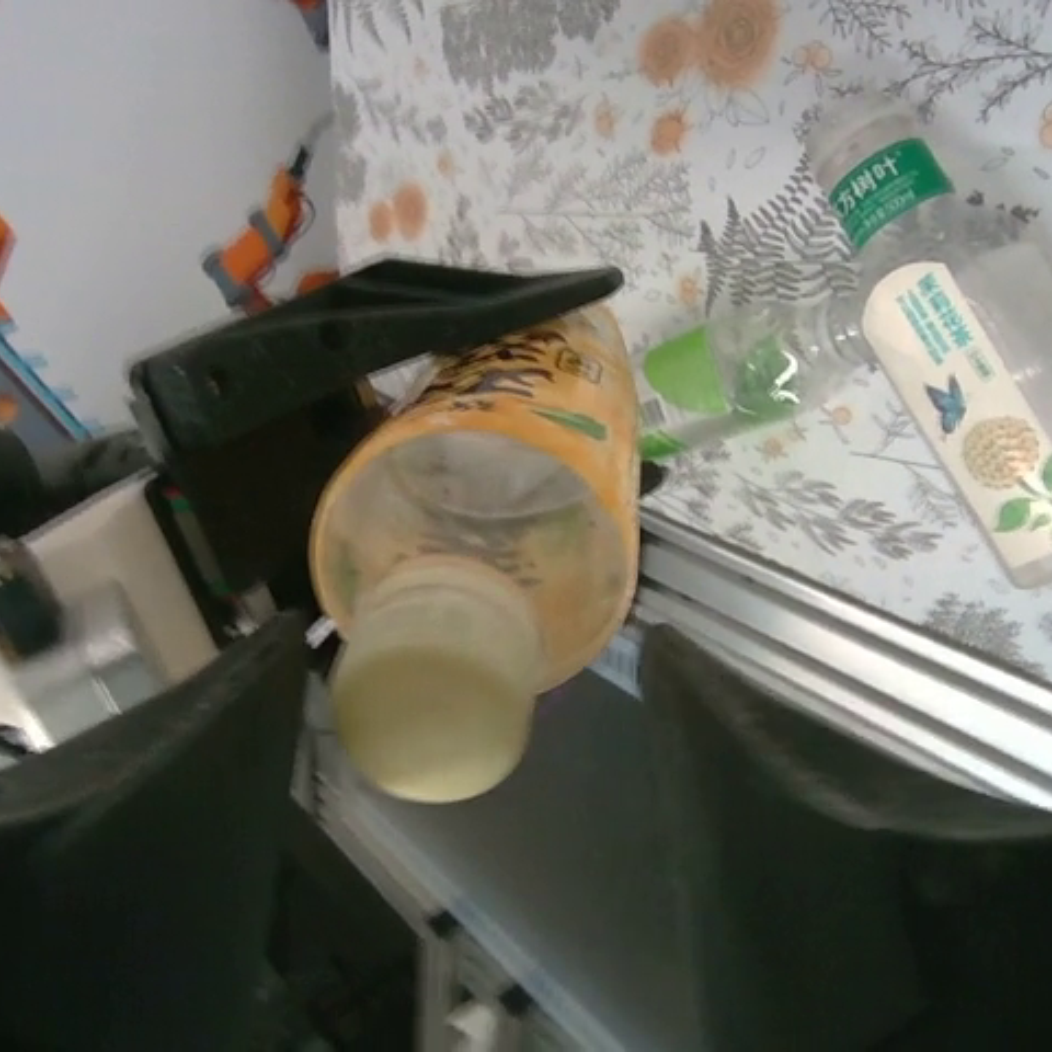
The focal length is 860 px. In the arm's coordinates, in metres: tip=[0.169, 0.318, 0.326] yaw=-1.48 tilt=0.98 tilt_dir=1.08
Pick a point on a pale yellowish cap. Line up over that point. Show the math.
Pale yellowish cap: pixel (428, 713)
Spot straight below the gripper: (541, 605)
Offset right in the image ≈ 0.018 m (measured in the arm's xy plane; from this camera angle, the point appears left of the landing spot)
Offset up in the image ≈ 0.002 m
Image right, in the arm's axes = (cos(yaw), sin(yaw)) = (cos(-1.48), sin(-1.48)) = (0.091, -0.996)
Image up, in the arm's axes = (-sin(yaw), cos(yaw)) = (0.996, 0.091)
Move = offset right · image right + offset up · image up = 0.018 · (0.091, -0.996) + 0.002 · (0.996, 0.091) = (0.004, -0.018) m
Target = tip + move = (0.169, 0.318) + (0.004, -0.018) = (0.173, 0.300) m
Length of the move = √(0.004² + (-0.018)²) = 0.018 m
Already lined up (within 0.02 m)? 0.018 < 0.02, so yes
